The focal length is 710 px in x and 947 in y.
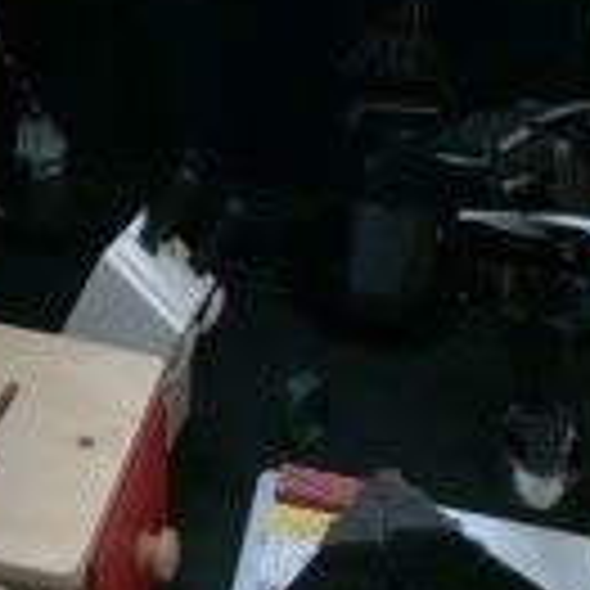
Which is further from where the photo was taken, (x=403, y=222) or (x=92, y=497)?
(x=403, y=222)

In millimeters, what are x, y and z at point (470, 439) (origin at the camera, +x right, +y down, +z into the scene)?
(153, 94, 598)

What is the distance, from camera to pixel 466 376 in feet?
2.177

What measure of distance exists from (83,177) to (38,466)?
601mm

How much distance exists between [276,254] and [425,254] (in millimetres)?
176

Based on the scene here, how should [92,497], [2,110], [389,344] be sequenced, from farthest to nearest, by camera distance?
[2,110], [389,344], [92,497]

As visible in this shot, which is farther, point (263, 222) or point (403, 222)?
point (263, 222)

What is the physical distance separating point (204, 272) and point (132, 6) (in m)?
0.455

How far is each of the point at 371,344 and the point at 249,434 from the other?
0.166m

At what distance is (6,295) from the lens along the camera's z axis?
2.319 feet

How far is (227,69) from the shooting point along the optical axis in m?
0.905

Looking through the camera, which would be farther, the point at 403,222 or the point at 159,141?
the point at 159,141

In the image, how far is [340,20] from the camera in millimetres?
862

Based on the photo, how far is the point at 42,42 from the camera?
930 millimetres

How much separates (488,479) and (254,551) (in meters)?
0.204

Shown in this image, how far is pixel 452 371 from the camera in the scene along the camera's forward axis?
66.8 cm

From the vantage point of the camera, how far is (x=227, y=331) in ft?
2.248

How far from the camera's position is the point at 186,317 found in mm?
493

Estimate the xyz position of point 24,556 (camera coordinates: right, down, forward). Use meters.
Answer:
(-0.120, 0.088, 0.319)

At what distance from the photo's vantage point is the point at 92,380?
1.371 ft

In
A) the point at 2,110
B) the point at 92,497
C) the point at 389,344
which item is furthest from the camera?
the point at 2,110

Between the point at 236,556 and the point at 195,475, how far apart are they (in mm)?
75

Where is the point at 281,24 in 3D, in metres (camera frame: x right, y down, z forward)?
(-0.013, -0.238, 0.876)
